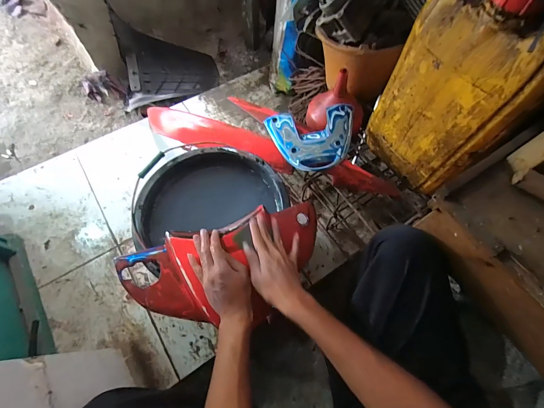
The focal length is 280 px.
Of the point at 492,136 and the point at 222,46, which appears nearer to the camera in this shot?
the point at 492,136

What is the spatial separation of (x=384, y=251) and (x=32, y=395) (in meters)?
0.51

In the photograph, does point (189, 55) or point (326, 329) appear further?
point (189, 55)

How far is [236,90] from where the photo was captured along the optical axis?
1.03 metres

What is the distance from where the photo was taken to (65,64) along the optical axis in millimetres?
1183

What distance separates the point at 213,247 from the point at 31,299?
1.883 ft

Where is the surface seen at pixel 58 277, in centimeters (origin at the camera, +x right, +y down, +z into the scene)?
(-57.0, 19.6, 73.8)

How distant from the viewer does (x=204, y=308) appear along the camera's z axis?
49.5 centimetres

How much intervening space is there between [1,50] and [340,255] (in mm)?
1686

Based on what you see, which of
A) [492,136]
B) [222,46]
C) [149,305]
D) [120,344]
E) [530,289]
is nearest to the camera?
[530,289]

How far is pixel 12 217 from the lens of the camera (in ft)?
2.62

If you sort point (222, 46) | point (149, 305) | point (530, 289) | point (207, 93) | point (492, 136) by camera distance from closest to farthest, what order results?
point (530, 289)
point (492, 136)
point (149, 305)
point (207, 93)
point (222, 46)

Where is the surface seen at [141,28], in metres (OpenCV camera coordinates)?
(-0.488, -0.658, 1.036)

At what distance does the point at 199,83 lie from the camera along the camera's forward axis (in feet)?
3.58

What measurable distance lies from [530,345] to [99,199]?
102.0cm

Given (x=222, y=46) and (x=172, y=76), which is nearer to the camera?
(x=172, y=76)

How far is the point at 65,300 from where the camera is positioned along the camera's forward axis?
0.71 meters

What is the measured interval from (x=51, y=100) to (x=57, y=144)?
223 millimetres

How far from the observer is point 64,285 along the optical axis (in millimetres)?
731

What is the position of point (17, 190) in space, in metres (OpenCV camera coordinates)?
(-0.759, -0.041, 0.826)

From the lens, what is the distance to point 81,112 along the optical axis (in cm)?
109.5

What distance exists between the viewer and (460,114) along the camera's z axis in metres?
0.44

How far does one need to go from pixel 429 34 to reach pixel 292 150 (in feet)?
1.02
